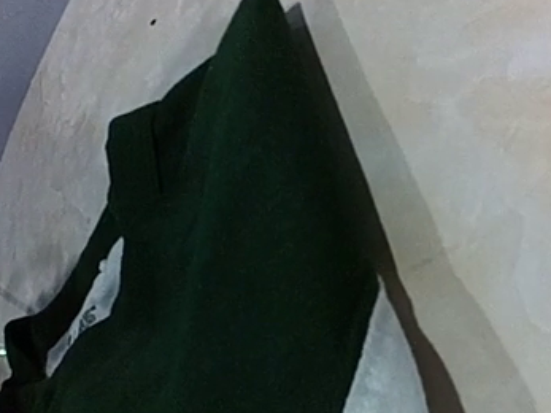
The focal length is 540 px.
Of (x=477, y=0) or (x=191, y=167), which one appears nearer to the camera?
(x=477, y=0)

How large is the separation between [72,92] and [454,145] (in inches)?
11.48

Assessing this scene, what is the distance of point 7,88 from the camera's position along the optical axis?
1.631ft

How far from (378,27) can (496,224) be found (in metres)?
0.065

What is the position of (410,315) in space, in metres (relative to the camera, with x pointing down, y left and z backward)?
(0.023, -0.028, -0.110)

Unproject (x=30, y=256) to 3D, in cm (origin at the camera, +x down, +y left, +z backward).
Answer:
(3.0, 16.5, -33.9)

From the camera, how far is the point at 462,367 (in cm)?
9.8

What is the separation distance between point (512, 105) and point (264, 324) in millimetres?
72

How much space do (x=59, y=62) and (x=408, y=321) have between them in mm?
369

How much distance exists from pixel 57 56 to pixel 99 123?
16.1 cm

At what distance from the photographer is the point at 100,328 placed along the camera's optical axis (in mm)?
204

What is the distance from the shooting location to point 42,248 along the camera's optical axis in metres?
0.319

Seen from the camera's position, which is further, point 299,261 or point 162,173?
point 162,173

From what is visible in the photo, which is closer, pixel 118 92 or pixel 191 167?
pixel 191 167

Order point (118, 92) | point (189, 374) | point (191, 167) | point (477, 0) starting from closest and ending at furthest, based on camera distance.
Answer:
point (477, 0), point (189, 374), point (191, 167), point (118, 92)

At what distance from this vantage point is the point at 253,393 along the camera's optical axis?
120mm

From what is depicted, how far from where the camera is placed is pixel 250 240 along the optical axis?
0.128m

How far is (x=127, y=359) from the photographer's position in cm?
18.0

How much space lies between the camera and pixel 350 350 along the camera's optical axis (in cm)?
9.9

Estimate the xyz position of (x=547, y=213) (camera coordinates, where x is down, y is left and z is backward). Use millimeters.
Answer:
(0, -50, -92)

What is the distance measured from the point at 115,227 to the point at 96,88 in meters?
0.122

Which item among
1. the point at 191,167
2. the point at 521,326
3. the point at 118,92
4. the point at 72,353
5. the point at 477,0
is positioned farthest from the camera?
the point at 118,92

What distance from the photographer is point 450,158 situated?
4.37 inches
